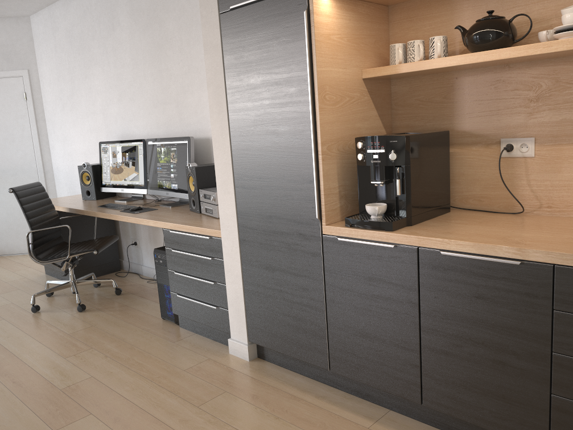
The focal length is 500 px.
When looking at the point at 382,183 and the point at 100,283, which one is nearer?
the point at 382,183

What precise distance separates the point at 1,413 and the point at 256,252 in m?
1.51

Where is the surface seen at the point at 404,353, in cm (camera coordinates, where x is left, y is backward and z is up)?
(-50, -214, -59)

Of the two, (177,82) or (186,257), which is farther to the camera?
(177,82)

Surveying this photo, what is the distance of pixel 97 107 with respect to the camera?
193 inches

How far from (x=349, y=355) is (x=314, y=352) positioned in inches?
8.8

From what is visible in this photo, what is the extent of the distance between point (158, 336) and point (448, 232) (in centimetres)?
212

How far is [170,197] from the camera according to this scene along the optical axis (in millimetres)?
4247

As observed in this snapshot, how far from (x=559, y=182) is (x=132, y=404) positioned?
2.25 m

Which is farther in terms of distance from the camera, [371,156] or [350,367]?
[350,367]

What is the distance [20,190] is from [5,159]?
236 cm

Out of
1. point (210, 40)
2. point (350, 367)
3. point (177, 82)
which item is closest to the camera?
point (350, 367)

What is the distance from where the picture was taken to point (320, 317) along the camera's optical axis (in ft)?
8.07

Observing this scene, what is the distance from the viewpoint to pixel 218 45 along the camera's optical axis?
2.62 metres

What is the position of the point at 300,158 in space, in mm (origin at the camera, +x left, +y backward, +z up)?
(-67, -2365, 267)

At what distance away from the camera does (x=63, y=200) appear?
4865 mm

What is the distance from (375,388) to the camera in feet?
7.73

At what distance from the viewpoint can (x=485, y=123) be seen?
91.7 inches

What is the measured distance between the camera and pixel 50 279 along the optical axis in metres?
4.92

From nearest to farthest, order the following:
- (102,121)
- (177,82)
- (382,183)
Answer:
(382,183), (177,82), (102,121)

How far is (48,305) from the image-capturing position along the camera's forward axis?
4141 mm

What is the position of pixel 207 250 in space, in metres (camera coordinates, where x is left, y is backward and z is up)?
(0.47, -3.02, -0.21)

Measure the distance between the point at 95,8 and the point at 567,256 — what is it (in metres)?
4.45
